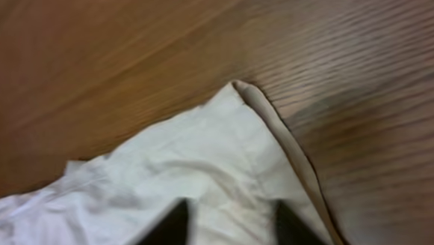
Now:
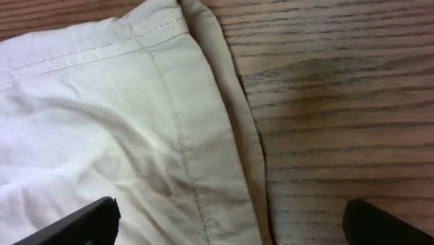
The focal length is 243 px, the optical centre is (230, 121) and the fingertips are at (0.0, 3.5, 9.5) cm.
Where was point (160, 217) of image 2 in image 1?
[251, 226]
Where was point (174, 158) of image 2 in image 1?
[252, 183]
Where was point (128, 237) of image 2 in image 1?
out of view
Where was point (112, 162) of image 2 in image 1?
[213, 195]
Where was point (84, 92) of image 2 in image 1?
[186, 154]
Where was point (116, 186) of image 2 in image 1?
[218, 211]
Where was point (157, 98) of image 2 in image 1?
[233, 146]
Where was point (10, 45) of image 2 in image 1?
[140, 135]
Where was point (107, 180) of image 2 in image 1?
[212, 208]
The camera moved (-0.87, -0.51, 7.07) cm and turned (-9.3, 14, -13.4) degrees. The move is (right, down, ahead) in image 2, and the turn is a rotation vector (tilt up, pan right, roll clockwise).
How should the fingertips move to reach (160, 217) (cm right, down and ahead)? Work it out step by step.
Same point in image 1: (251, 226)
Lens distortion: small
Corrected for the turn = (251, 226) rotated by (9.3, -14, 13.4) degrees = (172, 179)
Disparity in y = 179 − 217 = -38 px
Pixels from centre = 179 − 121 = 58 px
Depth = (focal length × move down − pixels from centre × move ahead) ÷ disparity = (243 × (-0.51) − 58 × 7.07) ÷ (-38) = (-123.93 − 410.06) ÷ (-38) = -533.99 ÷ (-38) = 14.1 cm
Right of the camera = (x − centre x) × depth ÷ focal length = (160 − 230) × 14.1 ÷ 243 = -4.1 cm
Down from the camera = (y − centre y) × depth ÷ focal length = (217 − 121) × 14.1 ÷ 243 = 5.6 cm
From the fingertips = (right, down, depth) − fingertips = (-4.1, 5.6, 14.1) − (0.0, 3.5, 9.5) = (-4.1, 2.1, 4.6) cm
Is that point where the fingertips would close? no
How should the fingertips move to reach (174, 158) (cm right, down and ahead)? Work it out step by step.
Same point in image 1: (252, 183)
Lens distortion: small
Corrected for the turn = (252, 183) rotated by (9.3, -14, 13.4) degrees = (183, 139)
Disparity in y = 139 − 158 = -19 px
Pixels from centre = 139 − 121 = 18 px
Depth = (focal length × move down − pixels from centre × move ahead) ÷ disparity = (243 × (-0.51) − 18 × 7.07) ÷ (-19) = (-123.93 − 127.26) ÷ (-19) = -251.19 ÷ (-19) = 13.2 cm
Right of the camera = (x − centre x) × depth ÷ focal length = (174 − 230) × 13.2 ÷ 243 = -3.0 cm
Down from the camera = (y − centre y) × depth ÷ focal length = (158 − 121) × 13.2 ÷ 243 = 2.0 cm
From the fingertips = (right, down, depth) − fingertips = (-3.0, 2.0, 13.2) − (0.0, 3.5, 9.5) = (-3.0, -1.5, 3.7) cm
Is that point where the fingertips would close? no
